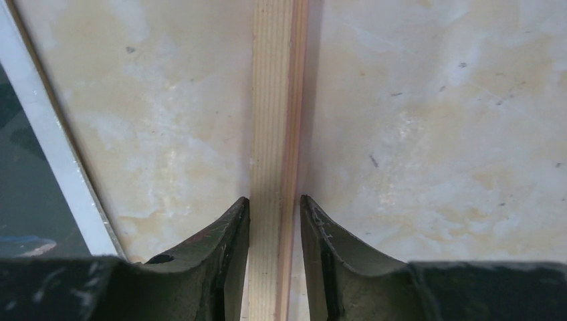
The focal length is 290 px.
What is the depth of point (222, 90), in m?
0.139
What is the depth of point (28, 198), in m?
0.165
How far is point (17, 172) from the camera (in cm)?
16.1
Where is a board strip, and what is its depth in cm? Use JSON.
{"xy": [280, 15], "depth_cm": 11.8}
